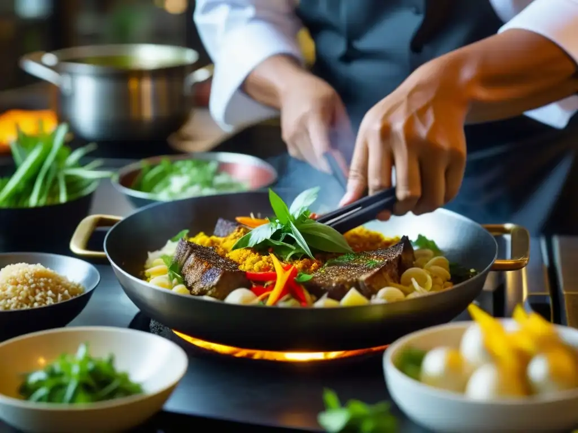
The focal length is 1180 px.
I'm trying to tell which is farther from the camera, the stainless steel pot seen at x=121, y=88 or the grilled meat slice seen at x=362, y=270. The stainless steel pot.
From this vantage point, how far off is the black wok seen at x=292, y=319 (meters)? About 1.012 m.
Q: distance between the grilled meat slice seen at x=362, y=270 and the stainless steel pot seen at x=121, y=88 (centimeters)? About 94.1 cm.
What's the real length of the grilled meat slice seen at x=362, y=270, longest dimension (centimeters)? About 10.7 cm.
